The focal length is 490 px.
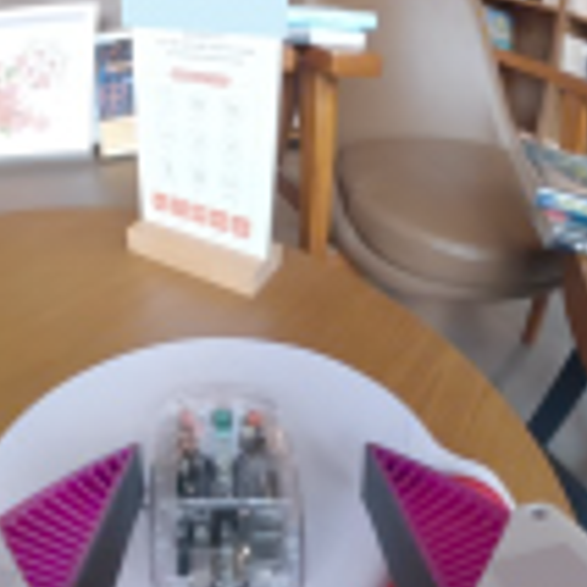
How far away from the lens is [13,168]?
0.67m

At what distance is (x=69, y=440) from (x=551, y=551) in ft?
0.69

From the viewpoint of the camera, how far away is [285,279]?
0.34m

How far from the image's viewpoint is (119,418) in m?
0.23

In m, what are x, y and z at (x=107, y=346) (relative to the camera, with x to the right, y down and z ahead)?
(-0.108, 0.032, 0.270)

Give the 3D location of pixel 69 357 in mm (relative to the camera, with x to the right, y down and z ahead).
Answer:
(-129, 38, 258)

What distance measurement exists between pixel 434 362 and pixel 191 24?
248 millimetres

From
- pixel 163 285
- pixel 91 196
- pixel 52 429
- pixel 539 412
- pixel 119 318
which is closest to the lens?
pixel 52 429

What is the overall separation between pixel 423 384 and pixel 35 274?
27.1 cm

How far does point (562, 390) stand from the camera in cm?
64.7

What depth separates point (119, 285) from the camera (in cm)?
31.5

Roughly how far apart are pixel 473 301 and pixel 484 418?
425mm

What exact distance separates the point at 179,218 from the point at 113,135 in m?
0.49

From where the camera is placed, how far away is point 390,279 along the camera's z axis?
679 millimetres

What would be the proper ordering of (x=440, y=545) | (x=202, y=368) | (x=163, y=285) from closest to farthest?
(x=440, y=545) < (x=202, y=368) < (x=163, y=285)

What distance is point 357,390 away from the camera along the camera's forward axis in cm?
25.9

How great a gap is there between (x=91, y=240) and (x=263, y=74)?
19.4 cm

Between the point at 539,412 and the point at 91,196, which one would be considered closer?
the point at 91,196

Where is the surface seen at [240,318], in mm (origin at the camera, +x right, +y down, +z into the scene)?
(-33, 16, 302)

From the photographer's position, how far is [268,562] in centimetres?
15.1

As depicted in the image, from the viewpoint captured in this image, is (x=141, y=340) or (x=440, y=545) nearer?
(x=440, y=545)

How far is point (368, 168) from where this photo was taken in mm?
782

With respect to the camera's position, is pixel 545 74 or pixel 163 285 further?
pixel 545 74
